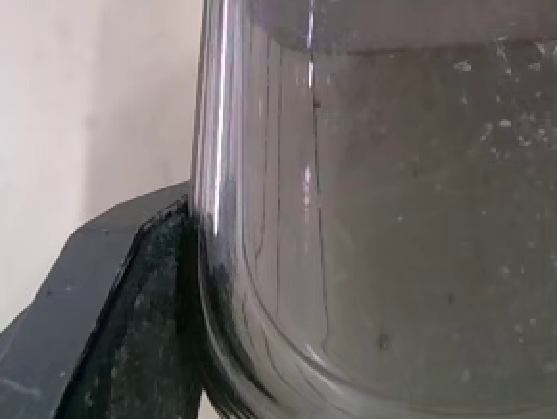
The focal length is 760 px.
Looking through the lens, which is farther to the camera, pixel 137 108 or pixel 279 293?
pixel 137 108

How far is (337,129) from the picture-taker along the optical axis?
8.4 centimetres

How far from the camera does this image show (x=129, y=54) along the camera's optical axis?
152 mm

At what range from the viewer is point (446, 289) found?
0.079 m

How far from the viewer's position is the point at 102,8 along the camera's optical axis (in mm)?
158

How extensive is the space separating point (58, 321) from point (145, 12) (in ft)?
0.320

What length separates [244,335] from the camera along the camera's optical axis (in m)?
0.084

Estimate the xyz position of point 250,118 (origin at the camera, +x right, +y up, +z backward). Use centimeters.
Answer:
(-0.3, 1.0, -8.8)

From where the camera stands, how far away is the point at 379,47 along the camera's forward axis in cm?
8.5

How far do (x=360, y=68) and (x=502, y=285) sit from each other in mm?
29

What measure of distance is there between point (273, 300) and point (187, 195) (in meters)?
0.021

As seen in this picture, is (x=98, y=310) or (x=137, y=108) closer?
(x=98, y=310)

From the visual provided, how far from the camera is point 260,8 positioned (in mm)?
90

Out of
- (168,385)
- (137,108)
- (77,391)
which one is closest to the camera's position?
(77,391)

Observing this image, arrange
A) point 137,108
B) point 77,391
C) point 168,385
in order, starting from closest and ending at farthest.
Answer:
point 77,391 → point 168,385 → point 137,108

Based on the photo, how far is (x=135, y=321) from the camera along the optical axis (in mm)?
77

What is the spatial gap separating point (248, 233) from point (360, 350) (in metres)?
0.017

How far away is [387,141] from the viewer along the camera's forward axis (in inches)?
3.26

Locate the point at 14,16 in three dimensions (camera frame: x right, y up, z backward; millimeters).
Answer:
(-54, 40, -164)

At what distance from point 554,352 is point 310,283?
26 mm

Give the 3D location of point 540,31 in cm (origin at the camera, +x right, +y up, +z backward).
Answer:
(2.9, 1.9, -8.0)

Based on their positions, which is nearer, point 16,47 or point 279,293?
point 279,293
